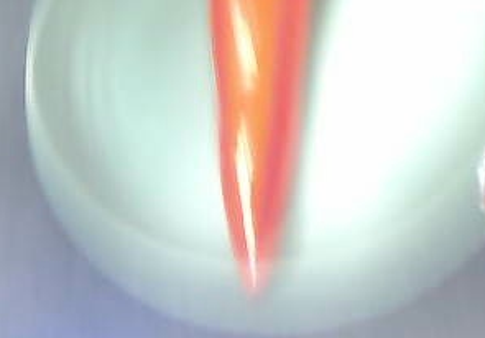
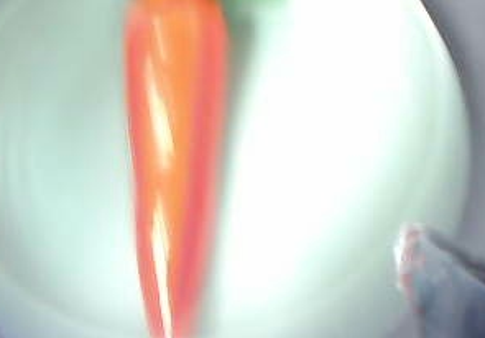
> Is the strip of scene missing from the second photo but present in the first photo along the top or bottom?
bottom
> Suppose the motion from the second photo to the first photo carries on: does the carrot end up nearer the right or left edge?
right
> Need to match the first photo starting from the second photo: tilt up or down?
down
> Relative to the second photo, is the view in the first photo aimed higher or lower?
lower
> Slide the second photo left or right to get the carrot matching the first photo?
right
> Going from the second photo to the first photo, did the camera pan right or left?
left
